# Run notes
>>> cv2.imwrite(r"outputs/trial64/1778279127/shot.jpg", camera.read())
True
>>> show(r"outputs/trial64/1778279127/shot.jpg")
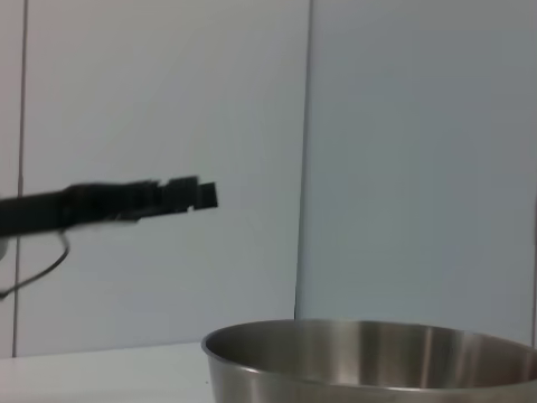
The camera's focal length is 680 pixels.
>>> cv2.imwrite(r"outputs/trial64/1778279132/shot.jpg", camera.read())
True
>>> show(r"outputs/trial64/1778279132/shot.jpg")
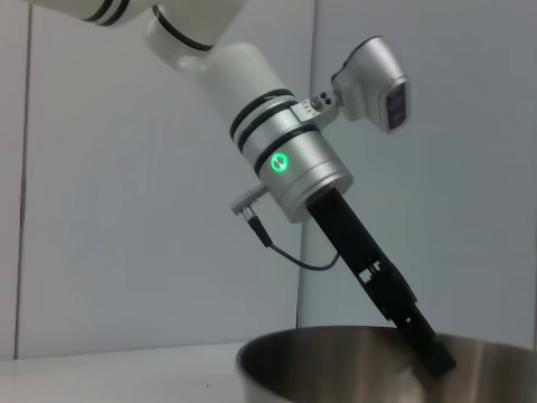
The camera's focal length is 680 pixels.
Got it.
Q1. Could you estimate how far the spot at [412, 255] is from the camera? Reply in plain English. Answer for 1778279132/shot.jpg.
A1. From the lens, the spot at [412, 255] is about 868 mm away.

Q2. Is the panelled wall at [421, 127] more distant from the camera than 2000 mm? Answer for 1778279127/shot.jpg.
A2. no

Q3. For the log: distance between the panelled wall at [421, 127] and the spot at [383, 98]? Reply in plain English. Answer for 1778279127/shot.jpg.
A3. The straight-line distance between the panelled wall at [421, 127] and the spot at [383, 98] is 80 mm.

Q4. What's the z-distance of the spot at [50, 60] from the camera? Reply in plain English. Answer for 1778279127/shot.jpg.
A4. Seen from the camera, the spot at [50, 60] lies at a depth of 811 mm.

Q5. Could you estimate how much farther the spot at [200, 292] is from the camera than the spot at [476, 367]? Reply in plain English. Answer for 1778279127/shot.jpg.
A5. Measured from the camera, the spot at [200, 292] sits behind the spot at [476, 367] by 443 mm.

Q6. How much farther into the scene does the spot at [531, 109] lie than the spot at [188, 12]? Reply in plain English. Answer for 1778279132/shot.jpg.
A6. From the viewpoint, the spot at [531, 109] is farther than the spot at [188, 12] by approximately 230 mm.

